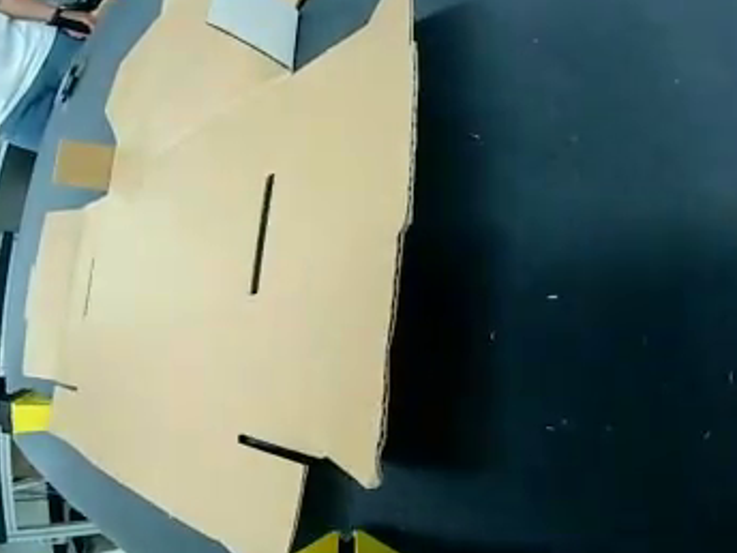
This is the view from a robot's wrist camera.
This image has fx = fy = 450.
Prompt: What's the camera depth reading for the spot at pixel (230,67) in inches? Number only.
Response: 8.0

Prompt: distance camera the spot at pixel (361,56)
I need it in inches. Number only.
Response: 5.6

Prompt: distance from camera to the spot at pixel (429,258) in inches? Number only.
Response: 4.4

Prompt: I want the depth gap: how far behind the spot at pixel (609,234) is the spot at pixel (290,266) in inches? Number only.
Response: 2.1

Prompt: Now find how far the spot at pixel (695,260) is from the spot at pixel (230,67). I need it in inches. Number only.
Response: 8.2

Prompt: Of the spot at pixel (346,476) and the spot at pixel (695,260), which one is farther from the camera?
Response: spot at pixel (346,476)

